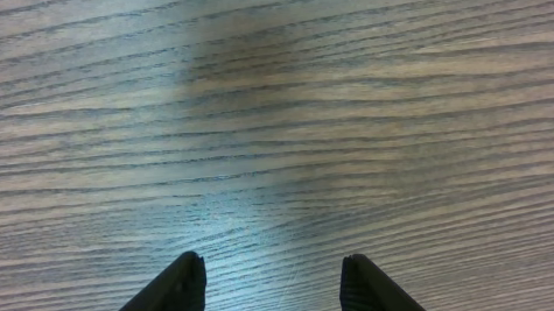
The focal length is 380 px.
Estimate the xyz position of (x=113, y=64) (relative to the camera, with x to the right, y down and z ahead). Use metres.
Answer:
(-0.066, -0.037, 0.150)

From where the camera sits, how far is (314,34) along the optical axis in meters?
0.154

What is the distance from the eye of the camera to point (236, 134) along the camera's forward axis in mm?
167

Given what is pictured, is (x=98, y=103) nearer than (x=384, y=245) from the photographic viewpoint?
Yes

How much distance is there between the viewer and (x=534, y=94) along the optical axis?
0.574ft

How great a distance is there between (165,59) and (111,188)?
0.209 ft

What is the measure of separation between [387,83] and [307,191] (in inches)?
2.43

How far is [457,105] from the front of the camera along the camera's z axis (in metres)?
0.173

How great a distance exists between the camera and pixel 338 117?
16.9 centimetres

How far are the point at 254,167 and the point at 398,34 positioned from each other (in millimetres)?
85

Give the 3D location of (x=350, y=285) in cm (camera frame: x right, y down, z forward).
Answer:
(1.7, 3.0, 8.8)

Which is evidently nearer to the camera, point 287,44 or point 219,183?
point 287,44

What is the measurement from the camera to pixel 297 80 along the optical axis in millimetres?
161

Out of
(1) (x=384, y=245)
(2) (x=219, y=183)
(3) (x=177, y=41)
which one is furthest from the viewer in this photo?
(1) (x=384, y=245)

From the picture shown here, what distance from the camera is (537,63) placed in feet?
0.555

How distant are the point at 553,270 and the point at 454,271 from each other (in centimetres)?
6.0

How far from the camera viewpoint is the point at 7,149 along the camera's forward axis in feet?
0.520

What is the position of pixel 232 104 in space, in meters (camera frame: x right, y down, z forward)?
(-0.019, -0.022, 0.161)

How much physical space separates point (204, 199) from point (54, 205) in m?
0.067

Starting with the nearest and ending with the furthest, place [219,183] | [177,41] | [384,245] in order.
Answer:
[177,41] < [219,183] < [384,245]

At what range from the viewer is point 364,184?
183mm

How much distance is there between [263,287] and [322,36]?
5.06 inches

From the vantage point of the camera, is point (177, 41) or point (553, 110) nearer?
point (177, 41)
